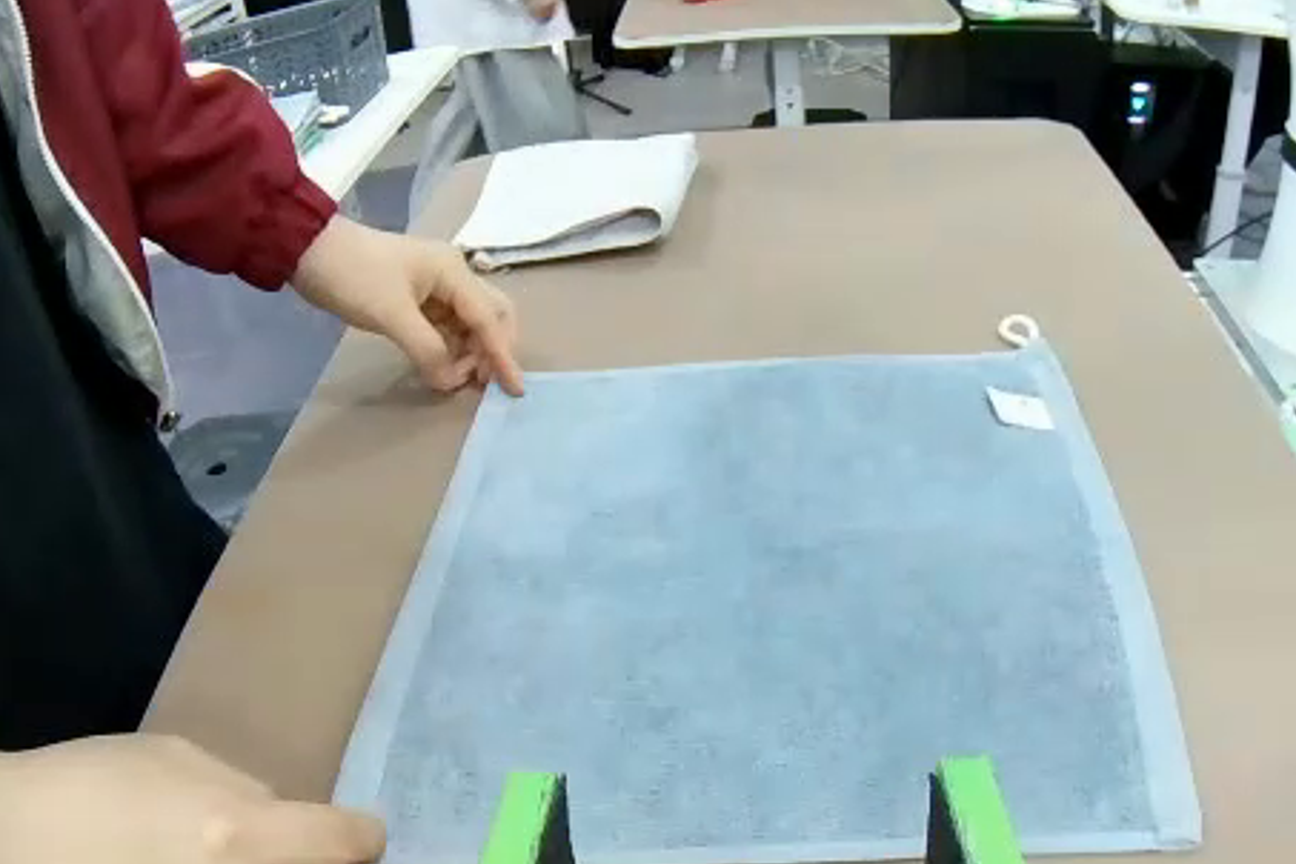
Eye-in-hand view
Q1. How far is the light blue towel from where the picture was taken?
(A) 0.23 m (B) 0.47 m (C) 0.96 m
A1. B

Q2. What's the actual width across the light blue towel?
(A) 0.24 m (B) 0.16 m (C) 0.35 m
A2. C

